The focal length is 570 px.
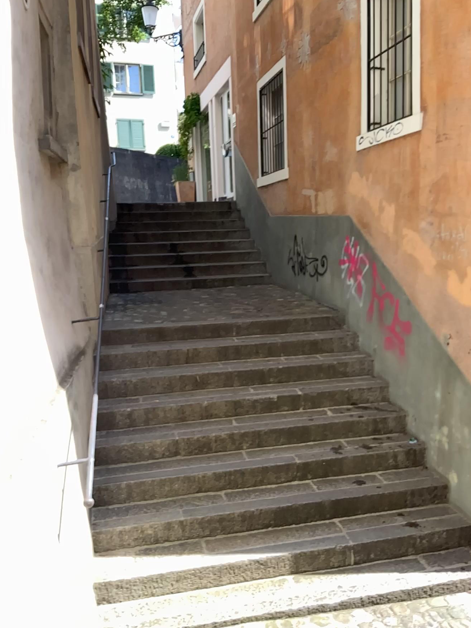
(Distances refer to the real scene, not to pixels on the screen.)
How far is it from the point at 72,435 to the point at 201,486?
1.08 metres

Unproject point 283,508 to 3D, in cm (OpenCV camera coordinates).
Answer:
(34, 136, 399)

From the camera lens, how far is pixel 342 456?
4.40m

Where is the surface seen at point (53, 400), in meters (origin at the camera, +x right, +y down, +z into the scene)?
(-1.01, 0.48, 3.18)

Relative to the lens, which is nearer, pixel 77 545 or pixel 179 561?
pixel 77 545

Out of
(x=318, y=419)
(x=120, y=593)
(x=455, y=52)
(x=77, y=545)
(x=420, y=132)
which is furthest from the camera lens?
(x=318, y=419)

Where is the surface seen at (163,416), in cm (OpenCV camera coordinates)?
(-58, 82, 458)

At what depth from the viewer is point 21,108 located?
10.9 feet

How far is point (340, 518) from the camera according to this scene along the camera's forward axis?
4.01m

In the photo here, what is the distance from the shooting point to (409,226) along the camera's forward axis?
179 inches

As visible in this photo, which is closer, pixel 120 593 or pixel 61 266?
pixel 120 593

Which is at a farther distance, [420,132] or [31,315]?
[420,132]

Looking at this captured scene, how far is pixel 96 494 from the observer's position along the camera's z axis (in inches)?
157

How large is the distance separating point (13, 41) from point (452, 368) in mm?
3424

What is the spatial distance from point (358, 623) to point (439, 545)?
99 cm

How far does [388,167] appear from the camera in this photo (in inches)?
192

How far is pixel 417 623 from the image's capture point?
324 cm

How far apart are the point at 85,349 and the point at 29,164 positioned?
5.38ft

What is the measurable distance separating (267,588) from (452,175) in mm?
3004

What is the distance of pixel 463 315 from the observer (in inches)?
155

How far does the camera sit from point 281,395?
193 inches

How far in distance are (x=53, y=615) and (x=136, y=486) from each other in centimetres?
165

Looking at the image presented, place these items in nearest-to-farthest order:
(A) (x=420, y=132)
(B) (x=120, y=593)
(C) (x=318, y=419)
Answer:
1. (B) (x=120, y=593)
2. (A) (x=420, y=132)
3. (C) (x=318, y=419)
